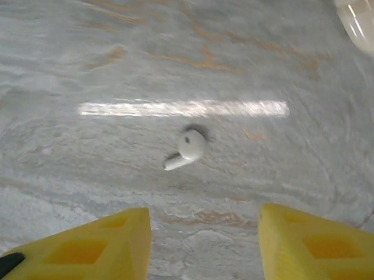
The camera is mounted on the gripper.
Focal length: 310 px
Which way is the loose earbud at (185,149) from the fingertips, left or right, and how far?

left by 1.1 cm

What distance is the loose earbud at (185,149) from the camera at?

17.7 cm

